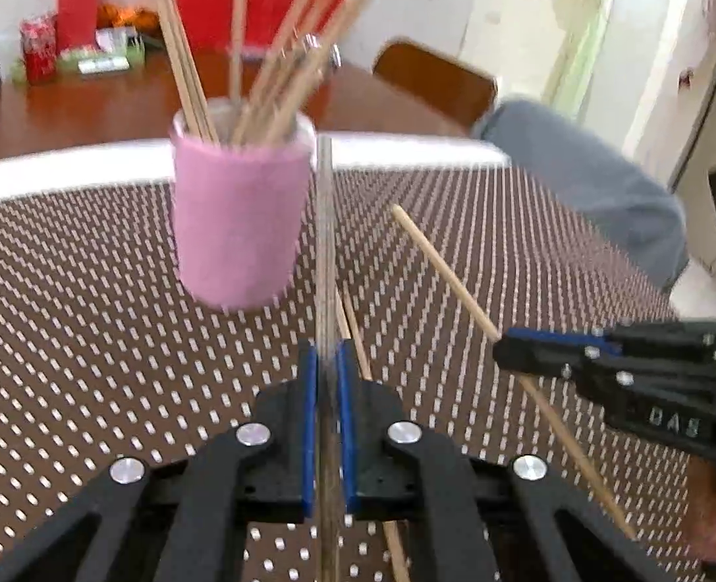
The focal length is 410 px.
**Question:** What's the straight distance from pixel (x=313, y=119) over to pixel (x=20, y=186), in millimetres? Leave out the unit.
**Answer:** 390

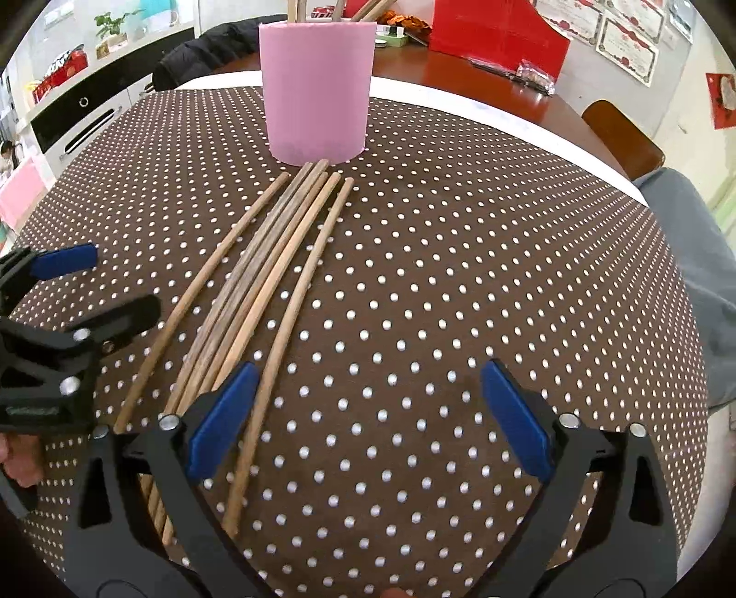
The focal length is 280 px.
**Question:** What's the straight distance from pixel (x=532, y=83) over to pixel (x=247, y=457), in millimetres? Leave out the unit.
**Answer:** 921

